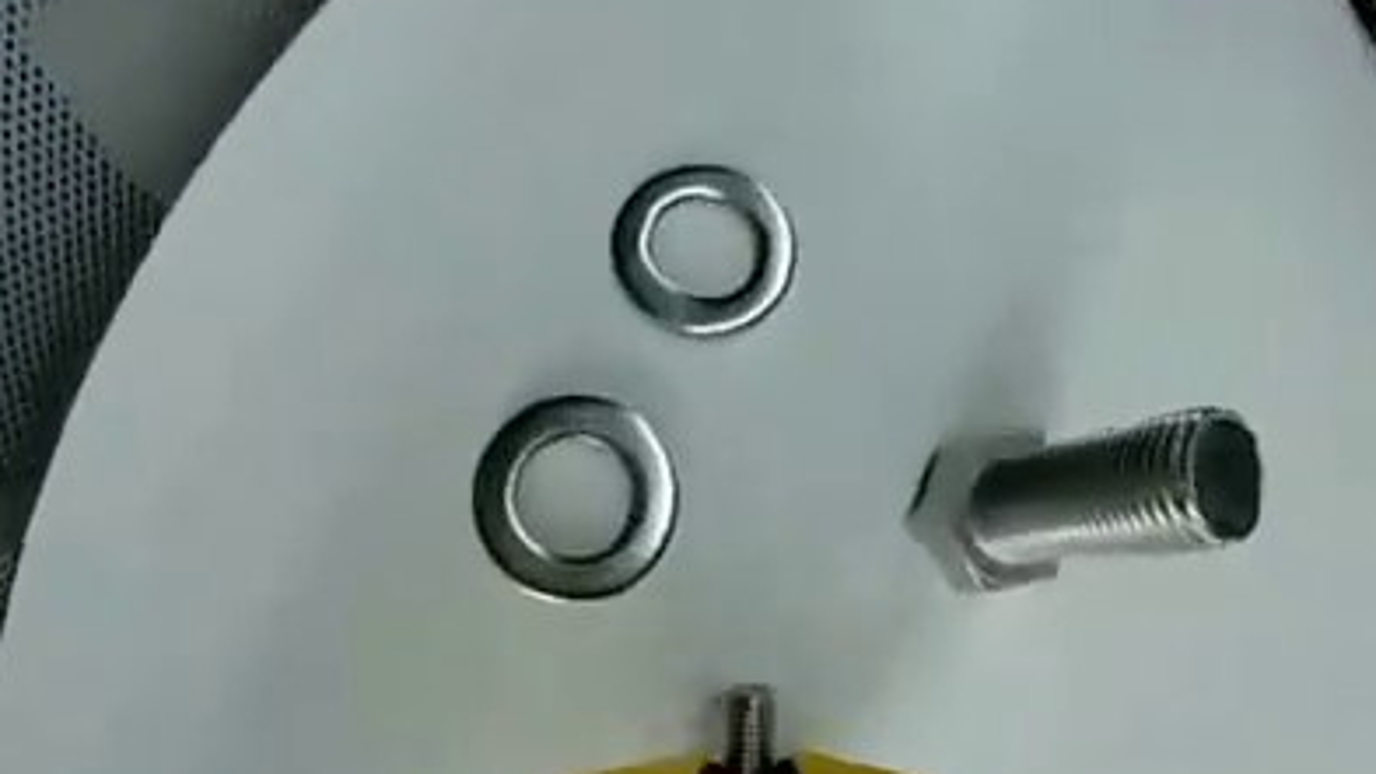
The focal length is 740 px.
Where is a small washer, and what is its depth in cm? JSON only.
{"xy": [702, 316], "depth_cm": 14.0}
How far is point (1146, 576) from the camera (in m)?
0.151
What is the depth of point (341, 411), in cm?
12.7
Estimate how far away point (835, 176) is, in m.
0.152
